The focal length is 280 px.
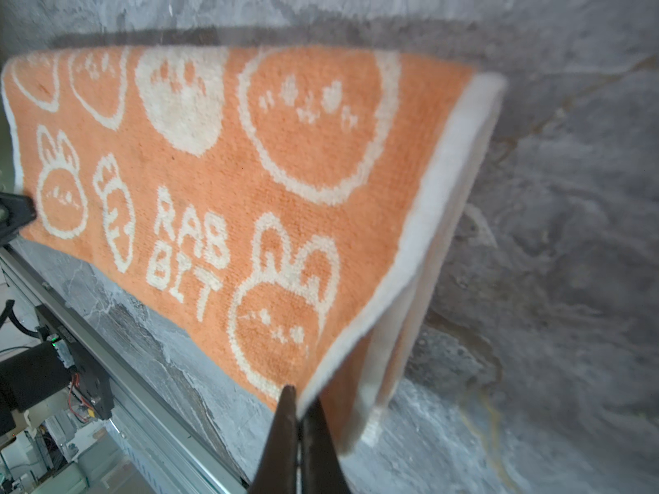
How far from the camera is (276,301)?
0.10 metres

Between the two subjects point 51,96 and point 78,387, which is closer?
point 51,96

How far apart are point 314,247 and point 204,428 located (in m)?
0.19

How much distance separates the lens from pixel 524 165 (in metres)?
0.07

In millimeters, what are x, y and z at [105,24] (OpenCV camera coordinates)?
(-117, -110, 130)

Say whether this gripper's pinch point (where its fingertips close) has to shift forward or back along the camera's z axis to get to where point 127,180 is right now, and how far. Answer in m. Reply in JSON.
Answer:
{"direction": "forward", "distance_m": 0.032}

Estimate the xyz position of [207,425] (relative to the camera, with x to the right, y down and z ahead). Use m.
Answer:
(-0.090, 0.121, 0.194)

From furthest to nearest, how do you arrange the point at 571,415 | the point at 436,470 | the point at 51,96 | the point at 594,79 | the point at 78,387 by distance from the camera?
the point at 78,387 > the point at 51,96 > the point at 436,470 > the point at 571,415 > the point at 594,79

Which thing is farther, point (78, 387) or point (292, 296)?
point (78, 387)

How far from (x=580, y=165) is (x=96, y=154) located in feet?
0.63

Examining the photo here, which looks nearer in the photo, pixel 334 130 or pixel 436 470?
pixel 334 130

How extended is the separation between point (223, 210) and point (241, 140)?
27mm

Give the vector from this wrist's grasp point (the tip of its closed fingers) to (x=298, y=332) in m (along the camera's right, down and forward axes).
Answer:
(0.000, -0.019, 0.009)

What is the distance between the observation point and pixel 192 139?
3.95 inches

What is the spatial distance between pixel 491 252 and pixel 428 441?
7.1cm

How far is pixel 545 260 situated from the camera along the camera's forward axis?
77mm

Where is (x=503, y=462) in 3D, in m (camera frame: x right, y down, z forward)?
(0.055, 0.065, 0.097)

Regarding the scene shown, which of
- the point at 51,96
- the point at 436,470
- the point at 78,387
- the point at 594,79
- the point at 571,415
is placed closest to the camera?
the point at 594,79

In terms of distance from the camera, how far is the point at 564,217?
2.86 inches

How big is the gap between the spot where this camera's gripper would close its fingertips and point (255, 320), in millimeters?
32

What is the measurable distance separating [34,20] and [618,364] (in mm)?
332

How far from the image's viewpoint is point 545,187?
0.07 meters

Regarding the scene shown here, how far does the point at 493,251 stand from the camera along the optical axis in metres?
0.08

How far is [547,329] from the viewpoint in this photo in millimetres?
81

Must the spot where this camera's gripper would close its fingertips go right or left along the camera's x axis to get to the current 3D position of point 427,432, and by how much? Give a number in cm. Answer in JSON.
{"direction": "right", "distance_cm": 4.8}

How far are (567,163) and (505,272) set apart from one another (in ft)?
0.09

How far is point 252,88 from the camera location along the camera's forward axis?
0.273 ft
